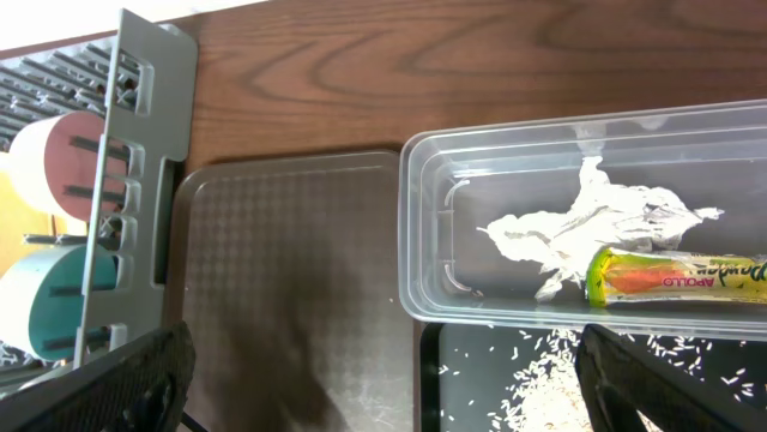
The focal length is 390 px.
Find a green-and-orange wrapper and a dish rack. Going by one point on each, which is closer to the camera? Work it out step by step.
Green-and-orange wrapper: pixel (629, 277), depth ≈ 28.7 cm
Dish rack: pixel (121, 77), depth ≈ 41.2 cm
Comparison: 28.7 < 41.2
Closer to the camera: green-and-orange wrapper
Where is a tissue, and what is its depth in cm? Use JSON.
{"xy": [629, 217], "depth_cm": 29.5}
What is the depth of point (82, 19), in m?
0.522
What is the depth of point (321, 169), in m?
0.413
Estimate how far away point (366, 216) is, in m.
0.392
